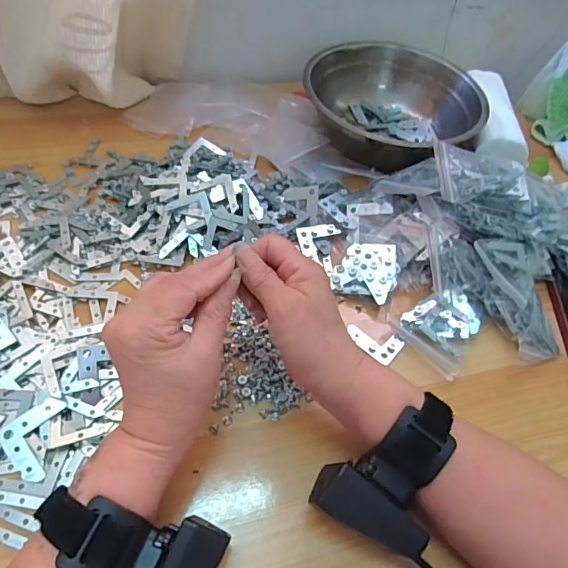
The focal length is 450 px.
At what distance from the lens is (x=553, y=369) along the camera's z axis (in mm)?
391

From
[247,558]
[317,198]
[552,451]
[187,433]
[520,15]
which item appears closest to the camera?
[187,433]

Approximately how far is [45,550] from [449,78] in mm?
615

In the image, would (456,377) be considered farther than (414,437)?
Yes

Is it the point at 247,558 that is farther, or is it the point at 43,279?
the point at 43,279

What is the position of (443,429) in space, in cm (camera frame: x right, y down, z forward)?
(9.6, 8.8, 27.2)

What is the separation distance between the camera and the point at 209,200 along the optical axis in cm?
43.1

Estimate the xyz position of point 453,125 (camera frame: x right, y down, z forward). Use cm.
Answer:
(21.1, -19.7, 56.3)

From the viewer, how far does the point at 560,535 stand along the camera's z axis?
247 millimetres

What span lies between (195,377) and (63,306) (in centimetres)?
18.9

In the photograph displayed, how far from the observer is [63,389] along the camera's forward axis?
0.33m

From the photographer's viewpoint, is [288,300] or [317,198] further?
[317,198]

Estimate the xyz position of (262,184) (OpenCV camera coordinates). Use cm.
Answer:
(-2.2, -10.6, 47.9)

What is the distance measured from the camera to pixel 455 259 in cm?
40.2

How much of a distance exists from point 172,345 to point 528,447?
289mm

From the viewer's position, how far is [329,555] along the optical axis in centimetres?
29.3

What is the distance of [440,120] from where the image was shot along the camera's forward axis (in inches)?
22.57

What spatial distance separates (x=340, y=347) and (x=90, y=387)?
191 mm

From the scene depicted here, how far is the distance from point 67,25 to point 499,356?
1.649 ft

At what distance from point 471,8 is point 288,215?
0.43m

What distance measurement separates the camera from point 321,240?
1.483ft

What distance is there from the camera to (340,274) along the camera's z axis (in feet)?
1.39

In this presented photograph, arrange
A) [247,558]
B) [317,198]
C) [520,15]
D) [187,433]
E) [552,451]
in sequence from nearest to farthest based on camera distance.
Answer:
[187,433] → [247,558] → [552,451] → [317,198] → [520,15]
